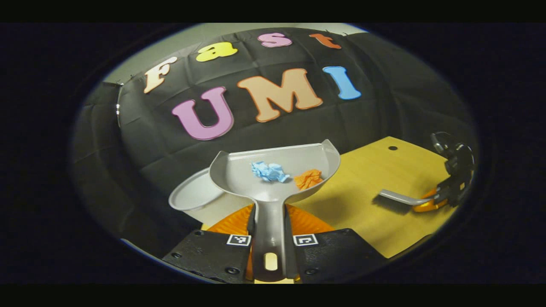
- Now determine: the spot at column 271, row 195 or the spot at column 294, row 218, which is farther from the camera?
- the spot at column 271, row 195
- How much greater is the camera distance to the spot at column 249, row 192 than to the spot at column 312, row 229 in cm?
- 9 centimeters
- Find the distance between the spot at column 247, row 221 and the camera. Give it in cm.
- 9 centimeters
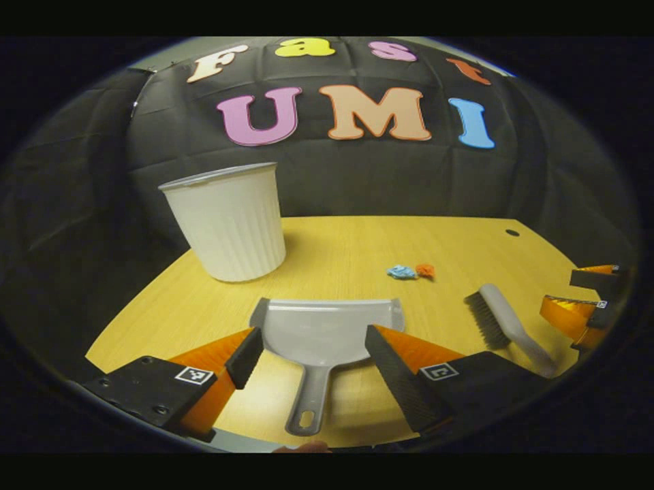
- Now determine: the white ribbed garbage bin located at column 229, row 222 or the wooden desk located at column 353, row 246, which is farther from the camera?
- the wooden desk
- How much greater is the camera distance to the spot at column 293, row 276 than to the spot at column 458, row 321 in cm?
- 13 centimeters
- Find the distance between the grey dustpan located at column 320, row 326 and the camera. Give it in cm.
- 25 centimeters
